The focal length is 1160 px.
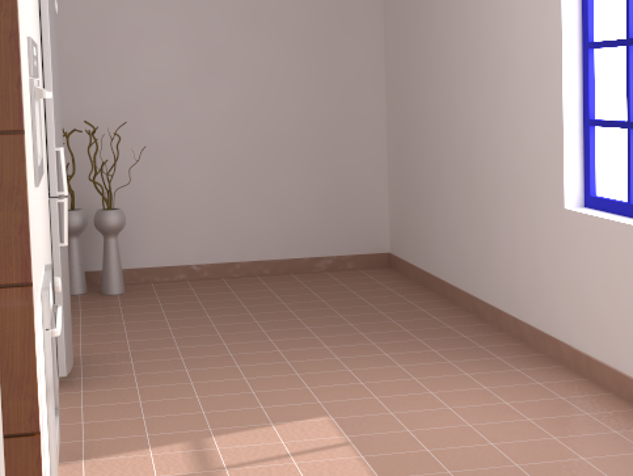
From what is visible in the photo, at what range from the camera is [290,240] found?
26.3 feet

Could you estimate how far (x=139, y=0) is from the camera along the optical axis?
760 cm

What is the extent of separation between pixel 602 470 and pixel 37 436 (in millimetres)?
1868

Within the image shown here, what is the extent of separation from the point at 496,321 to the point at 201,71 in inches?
111

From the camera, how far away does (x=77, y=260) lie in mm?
7438

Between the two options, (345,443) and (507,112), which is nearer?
(345,443)

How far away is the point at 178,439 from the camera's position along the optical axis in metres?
4.35

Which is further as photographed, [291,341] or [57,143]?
[291,341]

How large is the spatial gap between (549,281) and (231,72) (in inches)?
126

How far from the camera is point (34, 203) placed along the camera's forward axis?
3455mm

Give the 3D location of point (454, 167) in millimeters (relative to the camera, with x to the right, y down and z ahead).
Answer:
(789, -407, 6660)

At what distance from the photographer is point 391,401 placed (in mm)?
4764

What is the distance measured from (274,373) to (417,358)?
689 mm

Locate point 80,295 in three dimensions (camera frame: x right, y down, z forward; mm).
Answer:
(-1501, 365, 7411)

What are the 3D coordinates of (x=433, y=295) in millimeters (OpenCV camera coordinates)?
(703, 345, 7039)

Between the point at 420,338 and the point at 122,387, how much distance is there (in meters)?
1.58

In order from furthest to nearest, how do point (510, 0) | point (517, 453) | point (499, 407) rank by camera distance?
1. point (510, 0)
2. point (499, 407)
3. point (517, 453)

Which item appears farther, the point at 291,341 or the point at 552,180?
the point at 291,341

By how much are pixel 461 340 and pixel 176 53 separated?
3045 millimetres

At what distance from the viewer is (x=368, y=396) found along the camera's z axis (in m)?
4.85

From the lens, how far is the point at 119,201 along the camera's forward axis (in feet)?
25.4

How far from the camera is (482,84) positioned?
610 centimetres

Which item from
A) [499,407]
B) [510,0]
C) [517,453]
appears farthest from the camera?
[510,0]
